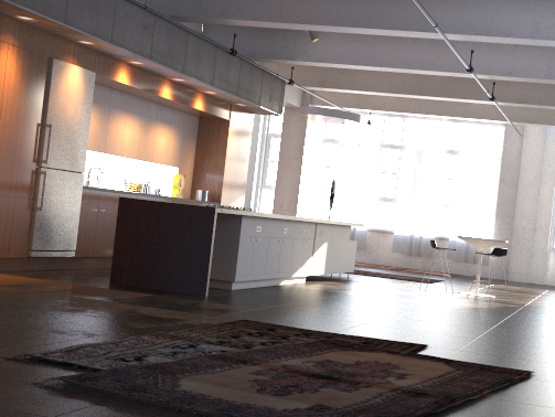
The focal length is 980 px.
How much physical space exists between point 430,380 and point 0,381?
2.62m

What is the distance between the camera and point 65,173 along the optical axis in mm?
11846

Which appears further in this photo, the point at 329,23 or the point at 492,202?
the point at 492,202

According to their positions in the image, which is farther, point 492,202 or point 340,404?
point 492,202

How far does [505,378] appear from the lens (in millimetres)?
6500

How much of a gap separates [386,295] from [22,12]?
20.5 feet

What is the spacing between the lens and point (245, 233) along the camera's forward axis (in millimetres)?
11865

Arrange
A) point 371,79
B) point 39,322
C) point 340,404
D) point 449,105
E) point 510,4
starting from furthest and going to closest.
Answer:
point 449,105
point 371,79
point 510,4
point 39,322
point 340,404

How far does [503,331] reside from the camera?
1012 centimetres

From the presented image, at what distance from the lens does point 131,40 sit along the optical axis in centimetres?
1213

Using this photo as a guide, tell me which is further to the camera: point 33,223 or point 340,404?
point 33,223

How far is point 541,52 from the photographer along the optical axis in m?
14.7

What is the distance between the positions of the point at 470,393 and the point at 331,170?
19.0m

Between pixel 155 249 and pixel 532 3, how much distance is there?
547 cm

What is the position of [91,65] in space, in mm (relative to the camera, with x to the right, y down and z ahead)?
(-2260, -1743, 12266)

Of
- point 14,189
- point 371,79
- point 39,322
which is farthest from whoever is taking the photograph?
point 371,79

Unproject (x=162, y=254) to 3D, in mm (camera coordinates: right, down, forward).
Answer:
(-1235, 500, 10793)

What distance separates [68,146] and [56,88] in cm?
72

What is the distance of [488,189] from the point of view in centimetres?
2315

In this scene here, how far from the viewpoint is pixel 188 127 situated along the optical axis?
16.4 metres

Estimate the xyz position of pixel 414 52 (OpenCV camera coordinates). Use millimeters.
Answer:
(2153, -2460, 15303)

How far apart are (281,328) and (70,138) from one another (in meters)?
4.75

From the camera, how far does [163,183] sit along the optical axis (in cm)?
1627
